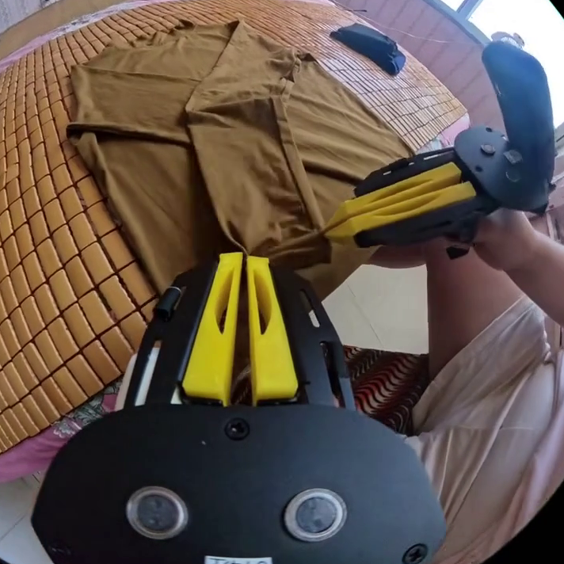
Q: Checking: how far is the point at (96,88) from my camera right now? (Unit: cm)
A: 15.9
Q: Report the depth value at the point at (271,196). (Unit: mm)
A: 215
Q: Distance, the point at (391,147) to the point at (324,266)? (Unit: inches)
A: 9.6
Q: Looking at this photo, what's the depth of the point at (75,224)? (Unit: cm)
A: 14.7
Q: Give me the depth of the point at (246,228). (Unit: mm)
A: 199
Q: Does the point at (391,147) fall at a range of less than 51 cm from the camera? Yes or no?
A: yes
